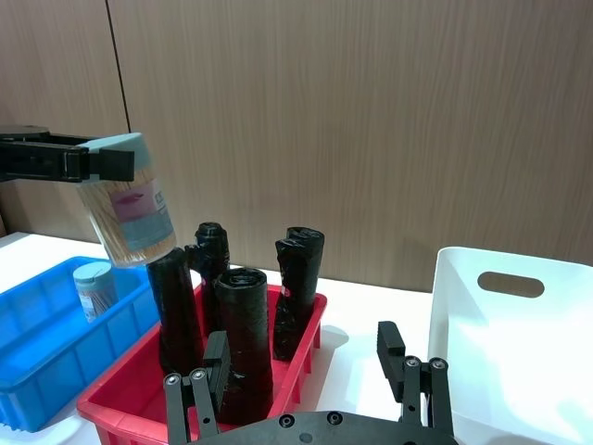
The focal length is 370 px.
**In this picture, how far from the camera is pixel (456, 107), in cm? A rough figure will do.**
It's about 50 centimeters away.

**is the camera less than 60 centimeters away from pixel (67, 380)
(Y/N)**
Y

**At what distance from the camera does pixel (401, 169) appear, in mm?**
Approximately 549 millimeters.

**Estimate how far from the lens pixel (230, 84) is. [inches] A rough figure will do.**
23 inches.

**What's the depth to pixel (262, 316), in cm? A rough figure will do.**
The camera is 34 centimeters from pixel (262, 316).

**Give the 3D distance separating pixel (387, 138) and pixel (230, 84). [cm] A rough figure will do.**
Around 27 centimeters, point to point.

